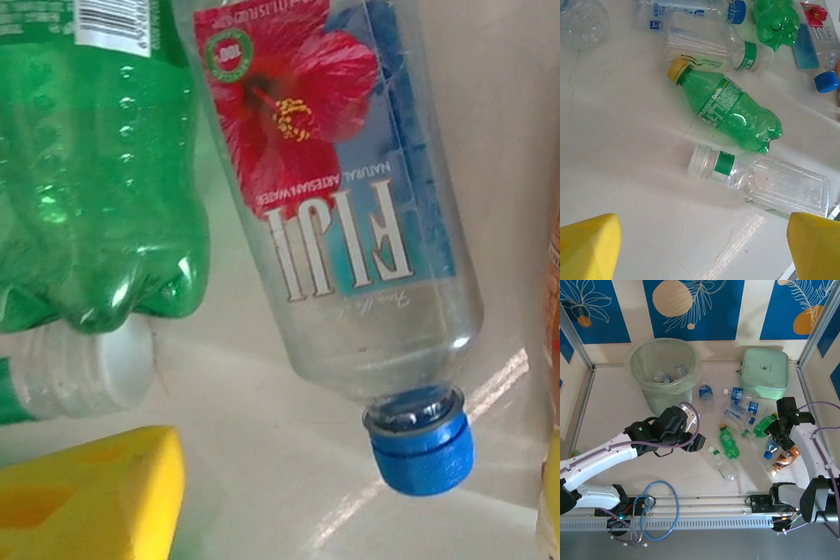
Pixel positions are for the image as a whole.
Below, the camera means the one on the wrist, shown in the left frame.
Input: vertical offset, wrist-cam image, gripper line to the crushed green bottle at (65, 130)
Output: 0.041 m up.
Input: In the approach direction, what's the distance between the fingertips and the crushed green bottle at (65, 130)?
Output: 0.058 m.
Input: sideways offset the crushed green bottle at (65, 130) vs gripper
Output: 0.070 m to the left.
